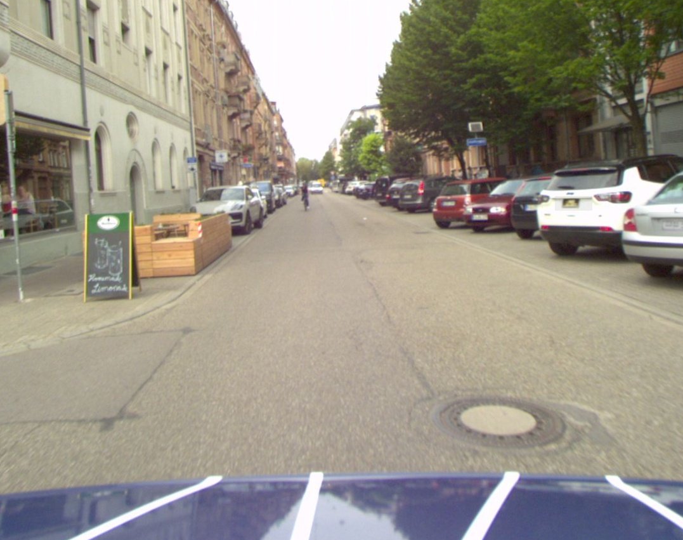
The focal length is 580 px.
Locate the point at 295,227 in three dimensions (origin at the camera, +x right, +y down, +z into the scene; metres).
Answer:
(-1.80, -1.68, 21.83)

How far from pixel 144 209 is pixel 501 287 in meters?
16.0

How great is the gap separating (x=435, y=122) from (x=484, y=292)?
86.6ft

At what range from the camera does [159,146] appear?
77.0 feet

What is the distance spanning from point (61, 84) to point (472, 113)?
20.6m

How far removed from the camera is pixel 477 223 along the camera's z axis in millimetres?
15134

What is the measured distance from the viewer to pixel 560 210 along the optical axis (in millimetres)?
9533

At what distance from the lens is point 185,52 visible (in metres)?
29.0

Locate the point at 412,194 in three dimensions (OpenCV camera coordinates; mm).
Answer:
(3047, -3354, 25028)

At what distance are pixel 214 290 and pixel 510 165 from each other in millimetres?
33687

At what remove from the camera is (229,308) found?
8.00 meters

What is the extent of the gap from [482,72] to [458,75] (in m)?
3.08

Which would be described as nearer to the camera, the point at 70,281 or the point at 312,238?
the point at 70,281

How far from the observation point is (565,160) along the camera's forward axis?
100ft

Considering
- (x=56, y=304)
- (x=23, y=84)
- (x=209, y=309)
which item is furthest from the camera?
(x=23, y=84)

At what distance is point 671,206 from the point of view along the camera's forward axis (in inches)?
294

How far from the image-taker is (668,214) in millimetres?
7337

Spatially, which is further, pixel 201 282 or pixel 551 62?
pixel 551 62

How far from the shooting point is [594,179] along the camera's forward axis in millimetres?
9240

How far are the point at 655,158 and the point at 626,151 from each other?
2528 millimetres

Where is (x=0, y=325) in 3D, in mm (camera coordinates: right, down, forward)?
(-4580, 706, 7737)

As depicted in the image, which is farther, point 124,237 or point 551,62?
point 551,62

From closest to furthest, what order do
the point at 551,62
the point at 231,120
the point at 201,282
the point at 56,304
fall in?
1. the point at 56,304
2. the point at 201,282
3. the point at 551,62
4. the point at 231,120
